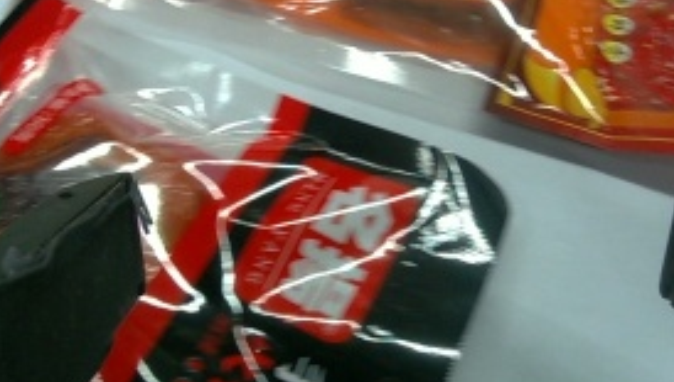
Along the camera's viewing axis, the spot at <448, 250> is 0.124 metres out.
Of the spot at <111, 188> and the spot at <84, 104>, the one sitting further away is the spot at <84, 104>.
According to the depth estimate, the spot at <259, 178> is 0.132 metres from the camera.
